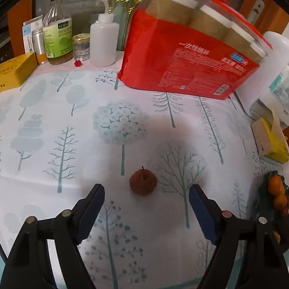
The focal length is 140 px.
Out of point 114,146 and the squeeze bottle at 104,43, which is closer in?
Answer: Point 114,146
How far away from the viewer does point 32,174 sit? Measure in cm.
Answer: Roughly 13.7 cm
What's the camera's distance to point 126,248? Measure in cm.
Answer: Roughly 12.4 cm
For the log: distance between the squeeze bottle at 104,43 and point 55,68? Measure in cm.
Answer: Roughly 13.8 cm
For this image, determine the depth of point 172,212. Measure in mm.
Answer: Roughly 156 mm
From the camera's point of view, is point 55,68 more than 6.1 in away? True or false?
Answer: True
